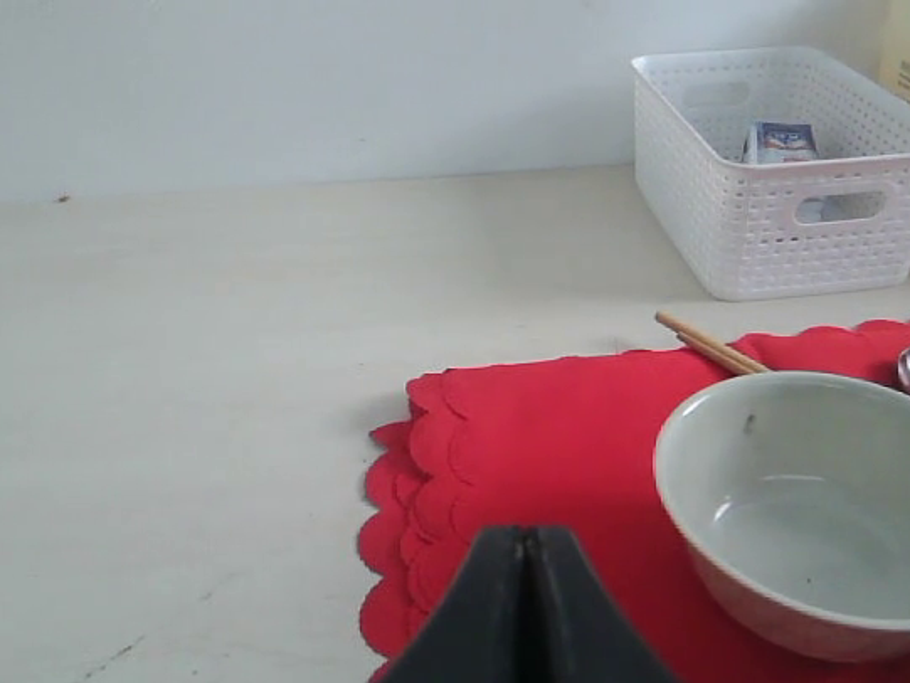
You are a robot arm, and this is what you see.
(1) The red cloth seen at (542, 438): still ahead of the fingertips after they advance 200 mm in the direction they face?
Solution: yes
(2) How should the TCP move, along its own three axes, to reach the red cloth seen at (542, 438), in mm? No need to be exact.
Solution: right 8 mm, then down 98 mm, then forward 255 mm
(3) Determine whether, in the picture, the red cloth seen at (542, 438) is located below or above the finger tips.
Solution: above
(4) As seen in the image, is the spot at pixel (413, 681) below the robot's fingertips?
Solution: yes
